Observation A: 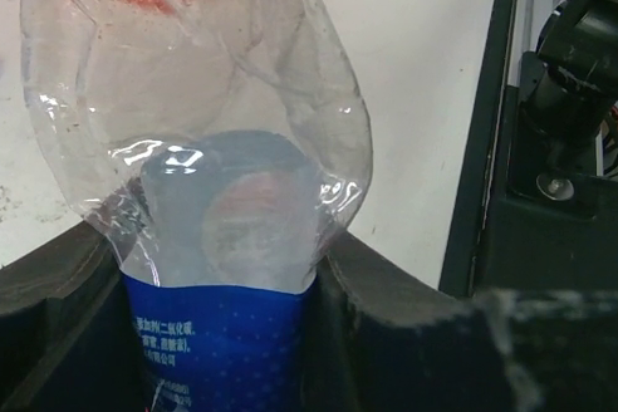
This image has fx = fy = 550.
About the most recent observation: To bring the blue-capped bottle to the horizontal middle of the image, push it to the right.
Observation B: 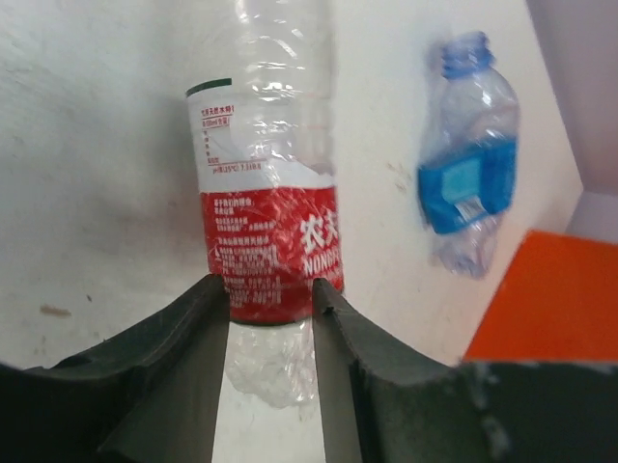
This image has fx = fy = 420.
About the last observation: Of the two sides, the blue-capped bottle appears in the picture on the right.
